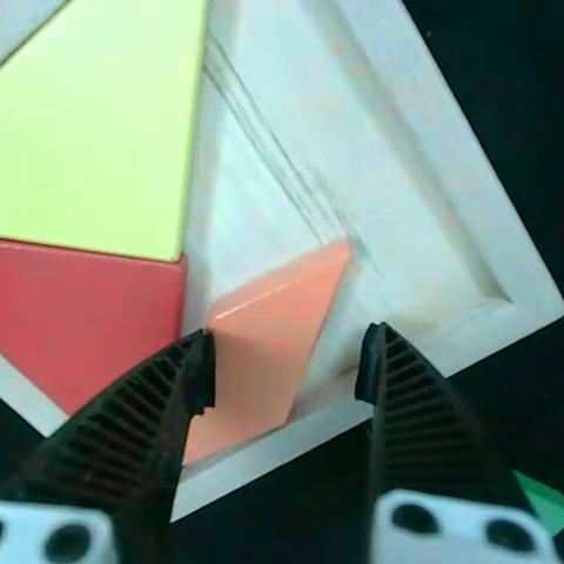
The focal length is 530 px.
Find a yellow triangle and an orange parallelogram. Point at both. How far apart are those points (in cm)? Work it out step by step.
Yellow triangle: at (78, 129), depth ~ 10.2 cm
Orange parallelogram: at (272, 338), depth ~ 11.9 cm
Difference across the image ~ 5.6 cm
Depth difference = 11.9 - 10.2 = 1.7 cm
Total distance = sqrt(difference across the image**2 + depth difference**2) = sqrt(5.6**2 + 1.7**2) = 5.9 cm
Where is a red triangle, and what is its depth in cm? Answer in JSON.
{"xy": [54, 317], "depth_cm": 11.6}
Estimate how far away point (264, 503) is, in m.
0.15
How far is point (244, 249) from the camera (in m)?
0.12
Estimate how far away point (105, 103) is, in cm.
10.0
